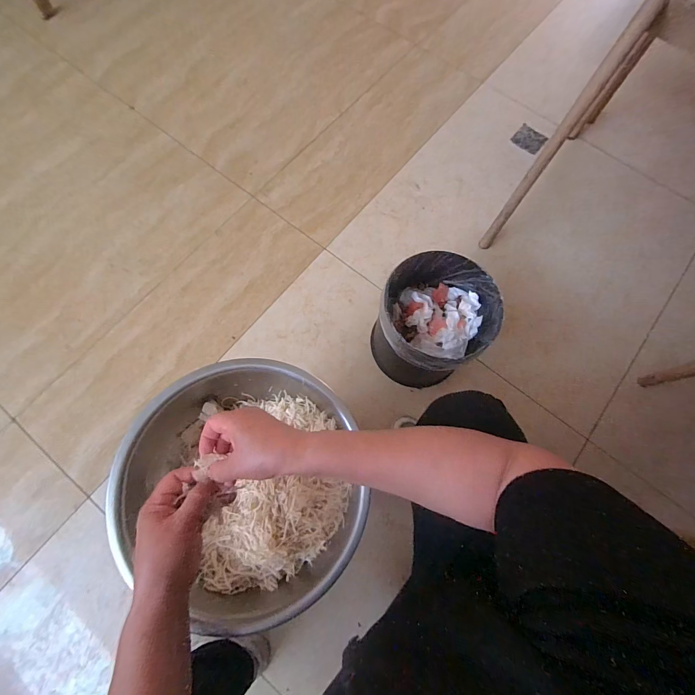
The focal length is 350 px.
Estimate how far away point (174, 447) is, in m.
0.454
